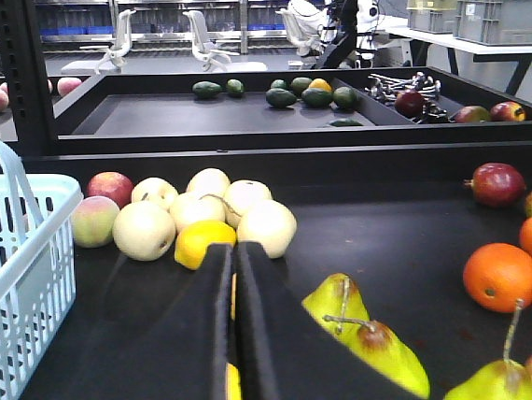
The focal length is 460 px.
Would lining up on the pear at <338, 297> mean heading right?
yes
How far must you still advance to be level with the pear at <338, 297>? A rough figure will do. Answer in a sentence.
The pear at <338, 297> lies ahead of the gripper tips, along the gripper axis, by 0.27 meters.
